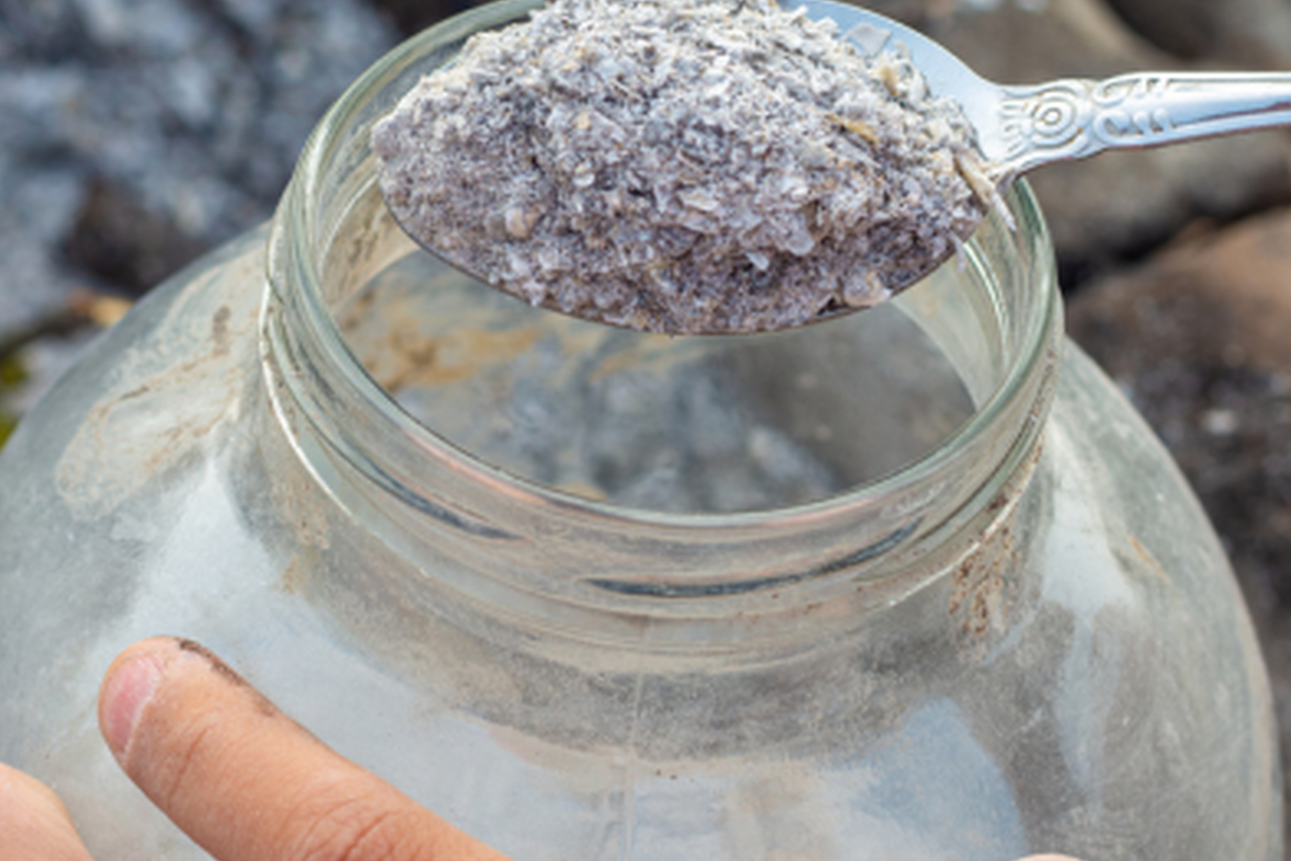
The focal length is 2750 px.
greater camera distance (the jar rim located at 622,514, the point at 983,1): The point at 983,1.
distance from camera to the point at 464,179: 11.1 inches.
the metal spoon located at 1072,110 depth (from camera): 12.0 inches.
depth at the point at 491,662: 11.4 inches.
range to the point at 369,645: 11.5 inches.
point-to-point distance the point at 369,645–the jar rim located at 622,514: 1.6 inches.
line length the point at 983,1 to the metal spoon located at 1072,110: 9.2 inches.
